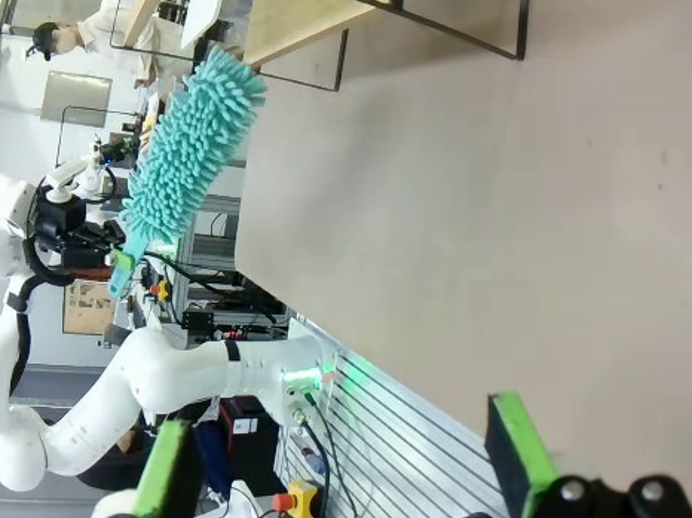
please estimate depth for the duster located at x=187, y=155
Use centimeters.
62.0 cm
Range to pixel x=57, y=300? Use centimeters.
534.8 cm
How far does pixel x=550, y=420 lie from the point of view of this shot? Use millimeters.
437 mm
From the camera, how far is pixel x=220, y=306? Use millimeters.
2766 mm
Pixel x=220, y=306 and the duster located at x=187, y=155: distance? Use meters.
2.230 m
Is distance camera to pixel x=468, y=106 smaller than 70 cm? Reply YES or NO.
YES
